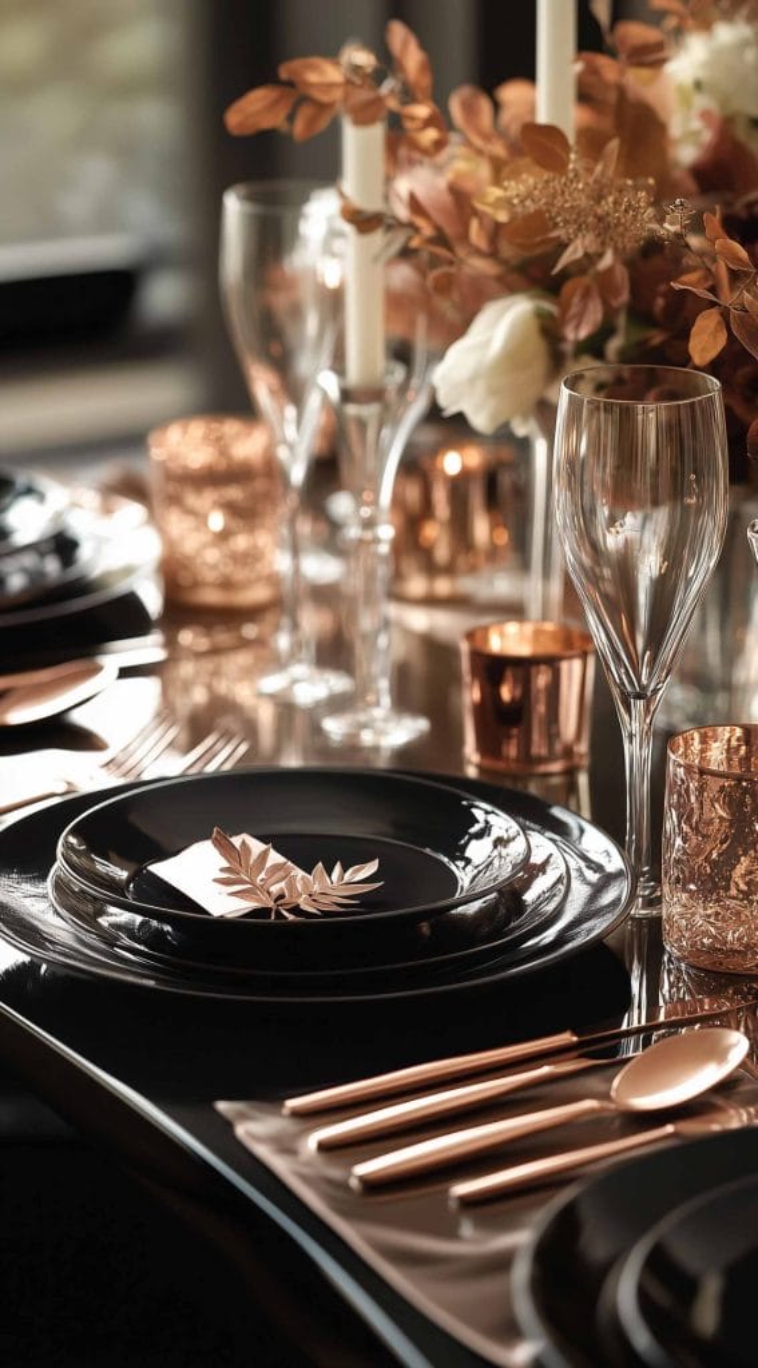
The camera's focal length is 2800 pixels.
**What's the depth of the champagne flute at 642,543 in this frame, in metres? Leave out the unit.**
1.25

**What's the depth of the white taper candle at 364,254 in this frame, in metres? Leave out the unit.**
1.56

**What's the depth of the rose gold knife at 508,1056 in this frame, in metres? Leave out the unit.**
1.12

**What's the depth of the spot at pixel 427,851 in this frame, in metres? Leave out the unit.**
1.29

**What's the depth of the spot at pixel 602,1082 in this frame, in metres? Leave out the unit.**
1.12

